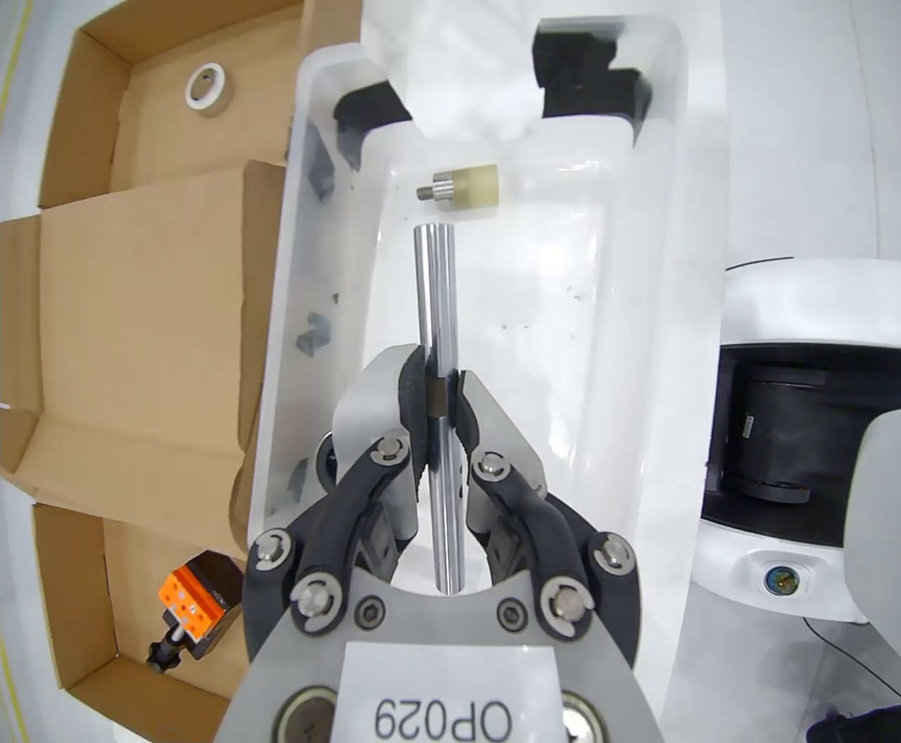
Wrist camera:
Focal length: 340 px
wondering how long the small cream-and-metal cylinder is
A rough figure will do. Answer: 60 mm
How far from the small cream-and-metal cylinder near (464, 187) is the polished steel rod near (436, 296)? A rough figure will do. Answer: 156 mm
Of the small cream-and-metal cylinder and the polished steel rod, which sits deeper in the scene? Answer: the small cream-and-metal cylinder
